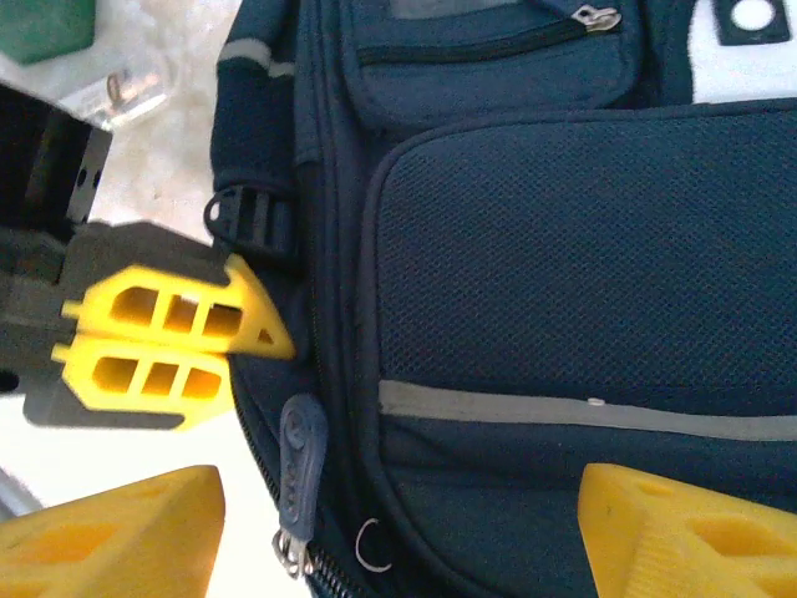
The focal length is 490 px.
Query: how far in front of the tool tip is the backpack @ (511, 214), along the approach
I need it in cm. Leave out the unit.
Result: 8.4
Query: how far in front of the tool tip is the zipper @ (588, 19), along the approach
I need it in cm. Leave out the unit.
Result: 16.0
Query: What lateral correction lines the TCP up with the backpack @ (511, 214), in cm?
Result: right by 3.5
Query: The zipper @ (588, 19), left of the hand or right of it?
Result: right
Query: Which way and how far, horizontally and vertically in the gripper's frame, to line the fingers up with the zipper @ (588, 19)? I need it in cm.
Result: right by 7.7, then up by 9.1
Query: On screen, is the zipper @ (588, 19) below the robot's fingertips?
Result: no
